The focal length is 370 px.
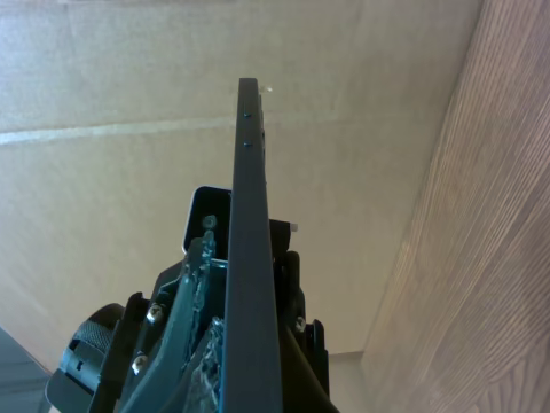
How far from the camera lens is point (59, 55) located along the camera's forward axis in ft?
1.231

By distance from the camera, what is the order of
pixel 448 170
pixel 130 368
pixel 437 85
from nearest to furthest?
pixel 130 368 < pixel 437 85 < pixel 448 170

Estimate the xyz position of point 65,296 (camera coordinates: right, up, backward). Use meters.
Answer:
(-0.375, -0.162, -0.651)

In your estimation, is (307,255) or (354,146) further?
(307,255)

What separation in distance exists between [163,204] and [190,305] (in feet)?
1.433

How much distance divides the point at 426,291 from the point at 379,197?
161 millimetres

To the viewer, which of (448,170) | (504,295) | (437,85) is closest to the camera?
(504,295)

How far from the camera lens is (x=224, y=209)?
0.215 metres

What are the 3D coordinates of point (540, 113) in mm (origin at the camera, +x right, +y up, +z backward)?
(229, 81, -326)

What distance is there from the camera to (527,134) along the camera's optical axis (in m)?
0.343

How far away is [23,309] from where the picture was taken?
2.191 feet

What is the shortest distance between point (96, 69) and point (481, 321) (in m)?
0.519

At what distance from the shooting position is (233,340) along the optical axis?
6.4cm

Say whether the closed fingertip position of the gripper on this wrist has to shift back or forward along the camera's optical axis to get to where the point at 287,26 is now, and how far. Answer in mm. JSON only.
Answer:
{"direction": "forward", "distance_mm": 283}

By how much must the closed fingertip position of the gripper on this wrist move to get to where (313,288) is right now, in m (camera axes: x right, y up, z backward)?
(0.075, -0.119, -0.606)

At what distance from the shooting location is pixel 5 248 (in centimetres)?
55.7

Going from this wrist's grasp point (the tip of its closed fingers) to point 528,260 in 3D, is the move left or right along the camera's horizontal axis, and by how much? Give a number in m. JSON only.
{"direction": "right", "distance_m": 0.244}

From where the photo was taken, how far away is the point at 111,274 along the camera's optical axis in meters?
0.622

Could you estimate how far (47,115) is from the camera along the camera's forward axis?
419mm

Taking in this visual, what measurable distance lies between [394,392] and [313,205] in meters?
0.464

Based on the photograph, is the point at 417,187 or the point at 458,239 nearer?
the point at 458,239

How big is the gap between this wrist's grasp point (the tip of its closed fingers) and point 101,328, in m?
0.178

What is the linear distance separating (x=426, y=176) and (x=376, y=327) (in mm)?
422

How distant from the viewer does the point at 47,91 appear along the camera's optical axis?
1.310 ft

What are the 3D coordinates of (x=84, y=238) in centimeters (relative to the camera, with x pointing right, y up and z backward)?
(-29.3, -4.8, -55.8)

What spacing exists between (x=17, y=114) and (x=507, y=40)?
520mm

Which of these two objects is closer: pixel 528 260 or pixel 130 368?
pixel 130 368
